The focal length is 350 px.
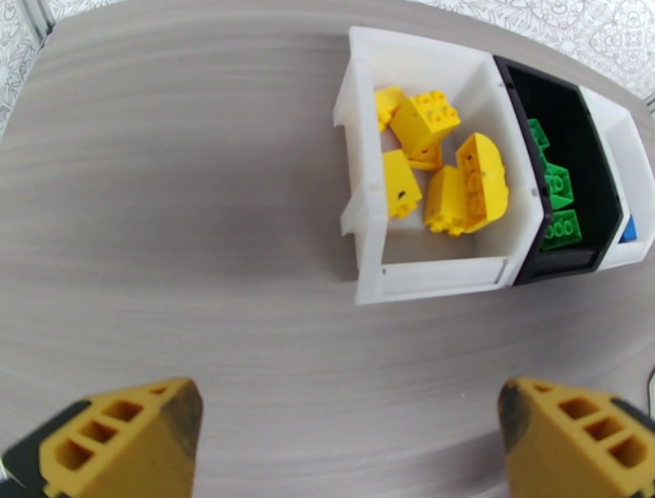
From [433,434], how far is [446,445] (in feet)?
0.056

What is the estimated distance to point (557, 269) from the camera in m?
0.240

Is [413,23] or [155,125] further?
[413,23]

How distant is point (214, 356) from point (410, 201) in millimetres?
170

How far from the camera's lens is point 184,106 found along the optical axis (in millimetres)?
252

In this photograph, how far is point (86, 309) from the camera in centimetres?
19.6

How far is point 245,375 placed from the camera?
0.692 ft

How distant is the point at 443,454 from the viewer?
219 millimetres

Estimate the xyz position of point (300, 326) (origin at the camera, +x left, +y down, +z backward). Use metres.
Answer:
(0.028, 0.059, -0.227)

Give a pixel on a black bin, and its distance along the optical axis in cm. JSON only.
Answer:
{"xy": [602, 196], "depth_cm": 24.1}

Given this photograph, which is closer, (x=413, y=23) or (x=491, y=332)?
(x=491, y=332)

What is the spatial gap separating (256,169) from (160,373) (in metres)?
0.166

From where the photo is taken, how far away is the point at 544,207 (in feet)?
0.656

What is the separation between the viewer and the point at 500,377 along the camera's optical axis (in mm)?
245

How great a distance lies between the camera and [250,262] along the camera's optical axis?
232 mm

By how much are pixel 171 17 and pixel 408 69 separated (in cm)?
26.4

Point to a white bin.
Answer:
(634, 148)

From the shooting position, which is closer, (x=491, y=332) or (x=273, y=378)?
(x=273, y=378)

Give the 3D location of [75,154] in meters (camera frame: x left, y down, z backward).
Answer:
(0.234, -0.073, -0.221)
